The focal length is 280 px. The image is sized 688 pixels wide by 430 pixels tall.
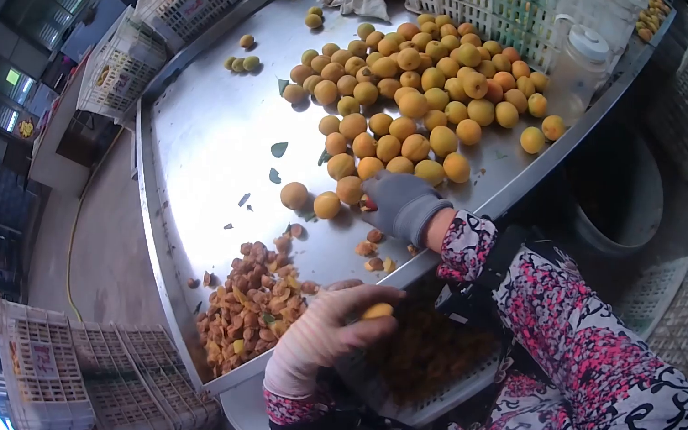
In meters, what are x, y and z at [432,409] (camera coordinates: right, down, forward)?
(0.171, 0.374, 0.423)

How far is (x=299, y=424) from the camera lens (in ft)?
0.785

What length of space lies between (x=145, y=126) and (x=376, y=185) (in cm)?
81.4

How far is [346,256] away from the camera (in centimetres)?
43.2

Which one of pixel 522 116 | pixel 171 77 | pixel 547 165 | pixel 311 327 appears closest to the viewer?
pixel 311 327

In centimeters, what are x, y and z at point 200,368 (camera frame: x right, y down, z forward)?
(-27.4, 29.0, 42.1)

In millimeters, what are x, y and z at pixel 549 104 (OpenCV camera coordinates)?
(352, -194, 356)

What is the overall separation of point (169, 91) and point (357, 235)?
2.775 feet

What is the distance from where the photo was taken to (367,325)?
25.4 centimetres

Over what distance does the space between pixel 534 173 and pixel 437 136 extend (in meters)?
0.157

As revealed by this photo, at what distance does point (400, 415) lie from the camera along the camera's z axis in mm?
481

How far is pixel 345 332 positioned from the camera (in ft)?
0.816

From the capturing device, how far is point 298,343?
25.0 cm

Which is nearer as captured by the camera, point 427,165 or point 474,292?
point 474,292

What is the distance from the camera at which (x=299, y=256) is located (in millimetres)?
453

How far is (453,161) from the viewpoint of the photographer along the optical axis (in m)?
0.383

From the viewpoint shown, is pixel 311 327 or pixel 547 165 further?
pixel 547 165

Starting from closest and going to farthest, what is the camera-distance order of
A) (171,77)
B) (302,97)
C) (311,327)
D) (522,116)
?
(311,327), (522,116), (302,97), (171,77)

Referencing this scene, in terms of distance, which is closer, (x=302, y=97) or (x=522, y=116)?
(x=522, y=116)

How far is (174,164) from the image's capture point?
2.048 feet

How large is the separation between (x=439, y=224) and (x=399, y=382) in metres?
0.451

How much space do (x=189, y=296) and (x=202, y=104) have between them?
51.3 cm

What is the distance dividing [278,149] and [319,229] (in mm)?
186
